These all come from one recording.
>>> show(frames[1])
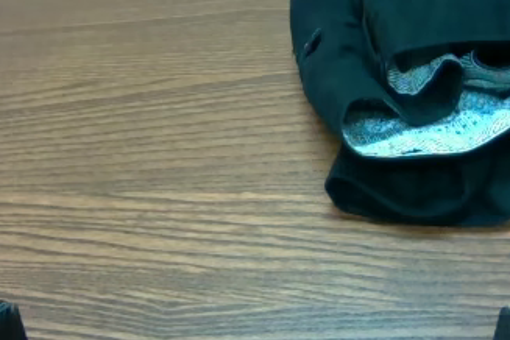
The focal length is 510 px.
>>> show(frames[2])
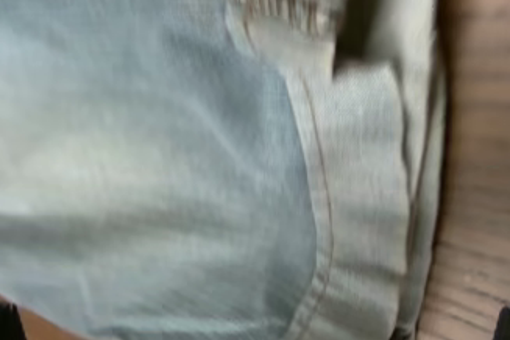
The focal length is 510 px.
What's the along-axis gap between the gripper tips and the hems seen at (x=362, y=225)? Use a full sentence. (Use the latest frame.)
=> Depth-wise, along the approach, the hems seen at (x=362, y=225) lies in front of the fingers by 7.2cm.
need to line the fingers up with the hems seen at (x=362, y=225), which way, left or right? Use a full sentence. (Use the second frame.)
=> The hems seen at (x=362, y=225) lies to the gripper's right.
